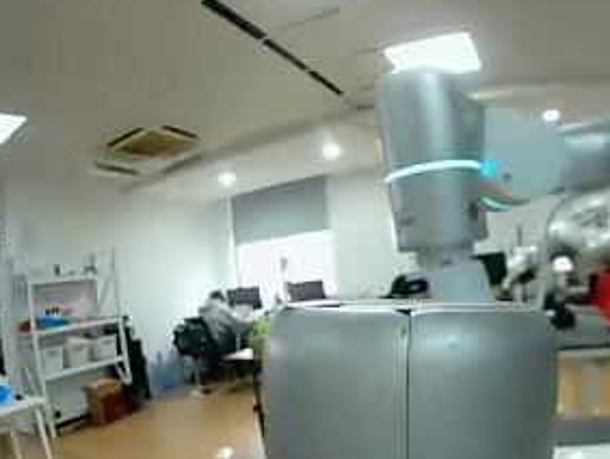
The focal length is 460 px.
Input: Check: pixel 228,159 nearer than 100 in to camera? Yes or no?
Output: No.
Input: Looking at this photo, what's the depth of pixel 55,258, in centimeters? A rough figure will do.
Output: 446 cm.
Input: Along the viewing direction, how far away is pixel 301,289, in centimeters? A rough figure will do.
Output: 536 cm.
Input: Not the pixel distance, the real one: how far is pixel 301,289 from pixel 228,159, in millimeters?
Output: 1734 mm.
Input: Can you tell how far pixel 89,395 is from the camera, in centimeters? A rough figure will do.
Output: 399 cm.
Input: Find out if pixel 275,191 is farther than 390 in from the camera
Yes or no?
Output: No.
